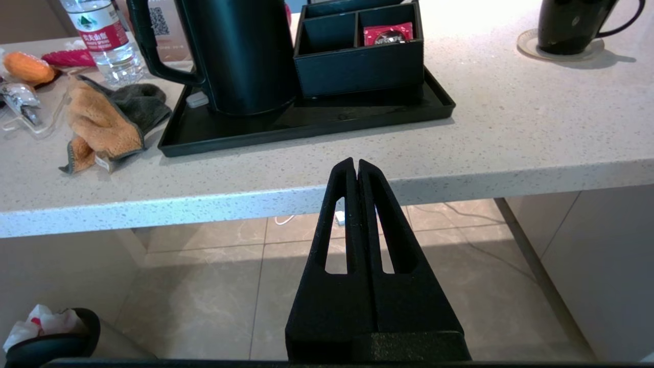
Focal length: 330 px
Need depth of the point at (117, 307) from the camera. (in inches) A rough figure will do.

49 inches

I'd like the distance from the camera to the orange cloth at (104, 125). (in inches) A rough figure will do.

16 inches

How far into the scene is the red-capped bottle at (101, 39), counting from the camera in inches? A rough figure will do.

21 inches

